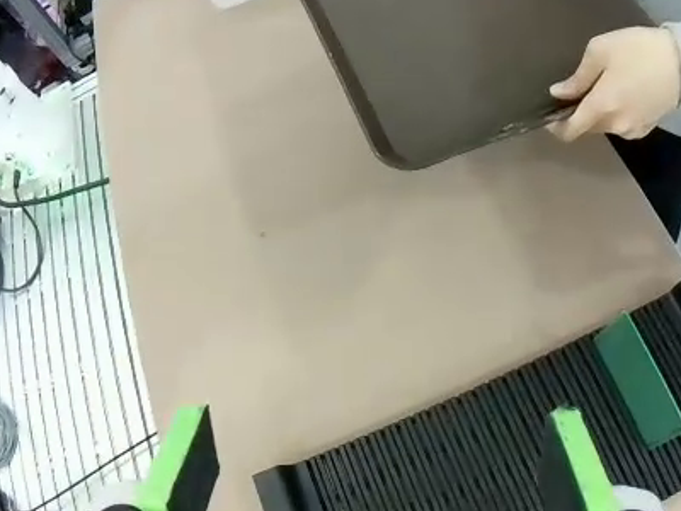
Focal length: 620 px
### From the camera's point of view, is the spot at pixel column 577, row 234 more than 9.9in away?
A) No
B) Yes
B) Yes

### From the camera's point of view, is the spot at pixel column 554, row 346 more than 40in away?
A) No
B) Yes
A) No

### From the camera's point of view, is the spot at pixel column 125, row 416 more than 70in away?
A) Yes
B) No
B) No

### From the camera's point of view, is the spot at pixel column 53, row 234 more than 20in away?
A) No
B) Yes
B) Yes

### From the camera's point of view, is the spot at pixel column 72, row 416 more than 76in away?
A) Yes
B) No
B) No

